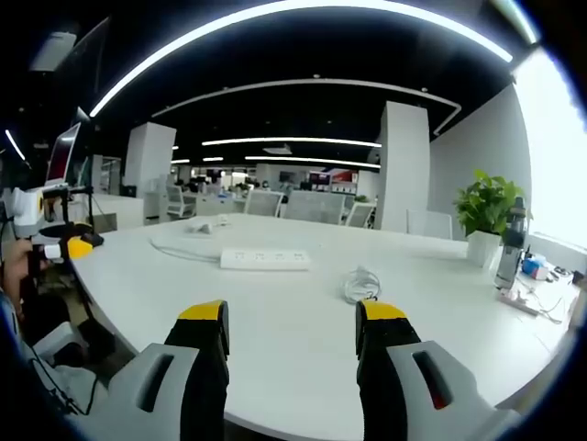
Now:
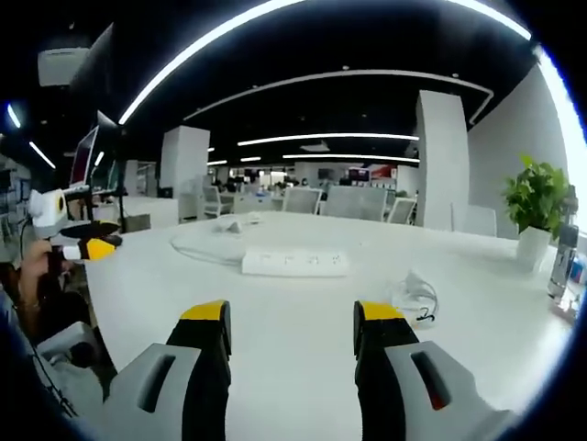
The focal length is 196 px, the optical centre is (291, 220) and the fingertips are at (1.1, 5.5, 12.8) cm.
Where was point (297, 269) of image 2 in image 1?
[268, 265]
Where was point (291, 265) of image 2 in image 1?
[262, 261]
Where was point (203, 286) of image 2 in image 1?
[185, 282]
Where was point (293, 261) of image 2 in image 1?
[265, 258]
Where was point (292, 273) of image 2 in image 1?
[263, 268]
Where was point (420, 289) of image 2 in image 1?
[367, 278]
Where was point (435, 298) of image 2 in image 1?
[378, 284]
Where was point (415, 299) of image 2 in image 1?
[363, 285]
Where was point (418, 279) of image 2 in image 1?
[366, 271]
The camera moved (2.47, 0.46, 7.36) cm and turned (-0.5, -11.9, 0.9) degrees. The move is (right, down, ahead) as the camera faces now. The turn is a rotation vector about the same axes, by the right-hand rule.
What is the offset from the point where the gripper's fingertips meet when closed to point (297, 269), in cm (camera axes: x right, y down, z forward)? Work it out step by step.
Same point in image 1: (268, 265)
Lens distortion: too large to triangulate
Estimated depth ≈ 33.8 cm
Right of the camera ≈ 1.1 cm
Down from the camera ≈ 8.7 cm
From the fingertips = (right, down, depth) - fingertips = (1.1, 8.7, 33.8) - (1.1, 5.5, 12.8) = (0.0, 3.2, 21.0) cm
Would the fingertips close on that exact spot? no
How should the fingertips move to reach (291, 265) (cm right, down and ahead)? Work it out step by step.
Same point in image 1: (262, 261)
Lens distortion: too large to triangulate
Estimated depth ≈ 34.3 cm
Right of the camera = (x - centre x) × depth / focal length = (291 - 291) × 34.3 / 196 = 0.0 cm
Down from the camera = (y - centre y) × depth / focal length = (265 - 220) × 34.3 / 196 = 7.9 cm
From the fingertips = (right, down, depth) - fingertips = (0.0, 7.9, 34.3) - (1.1, 5.5, 12.8) = (-1.1, 2.4, 21.5) cm
Would the fingertips close on that exact spot? no
